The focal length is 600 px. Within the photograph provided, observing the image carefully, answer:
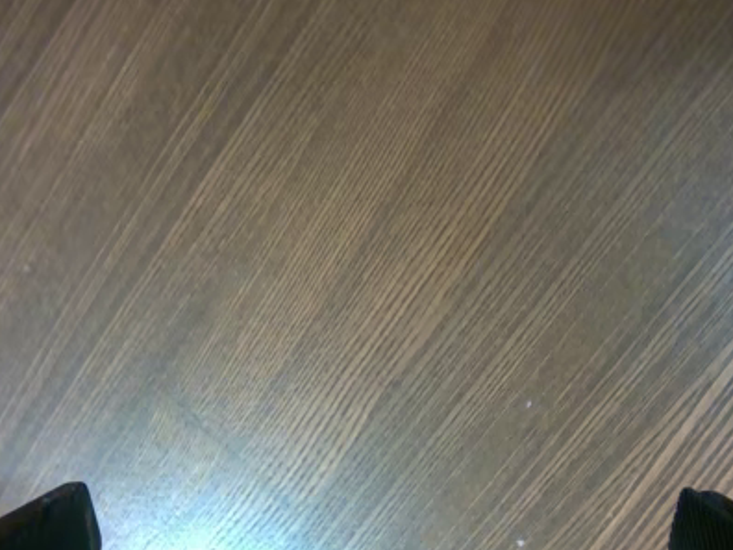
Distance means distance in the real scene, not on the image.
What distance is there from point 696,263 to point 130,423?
0.974 ft

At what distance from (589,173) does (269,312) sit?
0.170 meters

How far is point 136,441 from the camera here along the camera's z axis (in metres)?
0.328

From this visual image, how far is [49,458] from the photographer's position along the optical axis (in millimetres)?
341

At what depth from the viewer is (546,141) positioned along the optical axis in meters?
0.279

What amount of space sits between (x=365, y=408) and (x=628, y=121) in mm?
184

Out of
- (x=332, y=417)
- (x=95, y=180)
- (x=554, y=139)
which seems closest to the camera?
(x=554, y=139)

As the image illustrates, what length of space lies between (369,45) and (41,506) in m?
0.265

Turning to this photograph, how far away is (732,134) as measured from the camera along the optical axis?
0.260m

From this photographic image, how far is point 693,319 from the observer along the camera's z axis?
0.263 metres

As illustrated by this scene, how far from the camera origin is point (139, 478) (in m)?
0.327

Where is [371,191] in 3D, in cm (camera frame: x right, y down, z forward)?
(0.3, -4.1, 29.8)

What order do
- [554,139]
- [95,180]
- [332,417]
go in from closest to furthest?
[554,139] < [332,417] < [95,180]

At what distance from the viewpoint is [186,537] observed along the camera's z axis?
1.052 ft

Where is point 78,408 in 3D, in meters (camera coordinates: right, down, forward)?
(-0.158, 0.074, 0.336)

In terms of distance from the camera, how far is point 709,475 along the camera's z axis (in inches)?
10.25

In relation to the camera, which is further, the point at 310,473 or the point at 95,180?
the point at 95,180

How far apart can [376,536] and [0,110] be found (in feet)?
1.018

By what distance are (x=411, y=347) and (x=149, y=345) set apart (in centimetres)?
14.2

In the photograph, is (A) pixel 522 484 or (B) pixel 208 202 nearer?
(A) pixel 522 484

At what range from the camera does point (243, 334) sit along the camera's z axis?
31.4 centimetres

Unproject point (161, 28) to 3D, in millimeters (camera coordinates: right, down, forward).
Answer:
(-107, -130, 326)

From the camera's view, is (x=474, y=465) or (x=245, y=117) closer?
(x=474, y=465)
